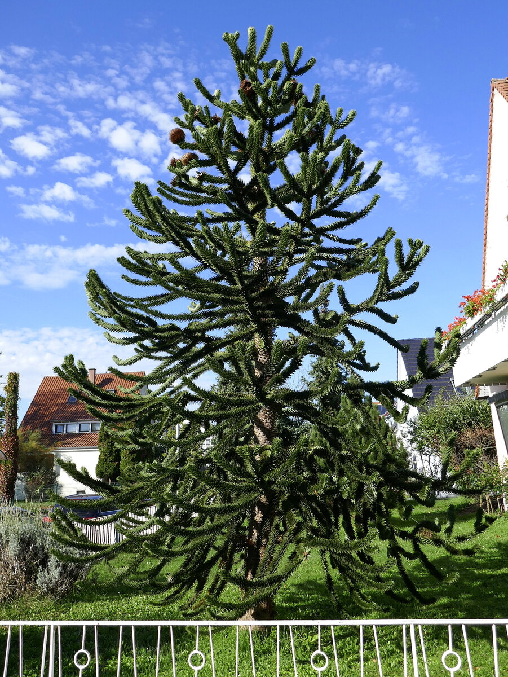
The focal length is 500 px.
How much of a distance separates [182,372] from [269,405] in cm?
126

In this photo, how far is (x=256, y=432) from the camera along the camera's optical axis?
20.5ft

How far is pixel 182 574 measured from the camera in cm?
539

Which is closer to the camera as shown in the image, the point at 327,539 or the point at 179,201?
the point at 327,539

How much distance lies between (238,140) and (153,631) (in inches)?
295

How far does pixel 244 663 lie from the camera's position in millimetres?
5977

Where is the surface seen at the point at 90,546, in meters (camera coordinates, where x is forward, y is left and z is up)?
(5.14, 1.70, -2.16)

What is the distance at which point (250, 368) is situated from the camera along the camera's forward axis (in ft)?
14.9

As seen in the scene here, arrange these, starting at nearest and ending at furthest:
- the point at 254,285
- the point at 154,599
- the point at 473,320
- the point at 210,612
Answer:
the point at 210,612
the point at 254,285
the point at 154,599
the point at 473,320

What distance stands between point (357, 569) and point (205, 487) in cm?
187

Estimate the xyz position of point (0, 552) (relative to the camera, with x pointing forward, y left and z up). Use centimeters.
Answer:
(948, 485, -409)

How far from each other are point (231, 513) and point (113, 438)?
233 centimetres

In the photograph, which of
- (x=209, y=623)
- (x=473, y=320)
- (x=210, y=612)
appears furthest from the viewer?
(x=473, y=320)

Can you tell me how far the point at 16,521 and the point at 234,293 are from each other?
7.74 m

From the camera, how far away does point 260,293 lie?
17.0 feet

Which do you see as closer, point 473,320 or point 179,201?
point 179,201

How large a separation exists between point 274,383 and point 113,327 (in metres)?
1.95

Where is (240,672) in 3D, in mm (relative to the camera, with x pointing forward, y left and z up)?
(5844, 160, -3938)

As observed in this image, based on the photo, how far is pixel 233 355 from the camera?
5.41 meters

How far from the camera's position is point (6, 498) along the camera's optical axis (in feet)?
78.9

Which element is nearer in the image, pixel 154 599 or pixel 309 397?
pixel 309 397

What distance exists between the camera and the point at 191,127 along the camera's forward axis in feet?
19.4

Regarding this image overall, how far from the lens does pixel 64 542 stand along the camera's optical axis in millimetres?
4965
